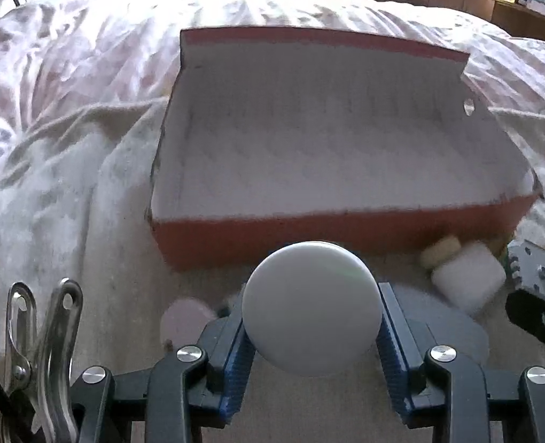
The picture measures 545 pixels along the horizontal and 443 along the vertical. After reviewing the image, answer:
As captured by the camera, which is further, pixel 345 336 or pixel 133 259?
pixel 133 259

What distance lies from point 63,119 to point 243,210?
0.244 meters

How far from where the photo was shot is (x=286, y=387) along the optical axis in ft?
0.527

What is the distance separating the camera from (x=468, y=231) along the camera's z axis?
20.2 cm

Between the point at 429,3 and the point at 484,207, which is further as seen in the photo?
the point at 429,3

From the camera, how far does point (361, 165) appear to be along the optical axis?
265mm

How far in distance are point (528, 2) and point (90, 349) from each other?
105.95 inches

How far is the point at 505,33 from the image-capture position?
911 mm

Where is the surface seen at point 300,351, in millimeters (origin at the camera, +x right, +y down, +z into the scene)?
(7, 36, 86)

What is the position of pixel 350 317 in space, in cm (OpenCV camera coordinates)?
(2.1, 2.7, 8.6)

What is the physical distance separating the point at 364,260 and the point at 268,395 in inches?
4.12

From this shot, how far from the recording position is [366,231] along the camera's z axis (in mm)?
184

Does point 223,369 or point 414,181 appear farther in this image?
point 414,181

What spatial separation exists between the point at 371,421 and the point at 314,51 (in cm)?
27.5

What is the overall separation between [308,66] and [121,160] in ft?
0.597

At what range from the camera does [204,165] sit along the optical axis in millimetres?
260

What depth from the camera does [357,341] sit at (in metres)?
0.085

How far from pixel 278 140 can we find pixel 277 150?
1.4 cm

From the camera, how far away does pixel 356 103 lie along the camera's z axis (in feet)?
0.986

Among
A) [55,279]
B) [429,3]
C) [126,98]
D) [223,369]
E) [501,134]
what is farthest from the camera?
[429,3]

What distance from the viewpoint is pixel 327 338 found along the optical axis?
0.282ft

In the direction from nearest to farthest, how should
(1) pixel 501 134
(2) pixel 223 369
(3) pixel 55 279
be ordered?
(2) pixel 223 369 < (3) pixel 55 279 < (1) pixel 501 134

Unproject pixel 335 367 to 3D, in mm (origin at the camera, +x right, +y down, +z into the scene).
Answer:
(16, 41, 84)
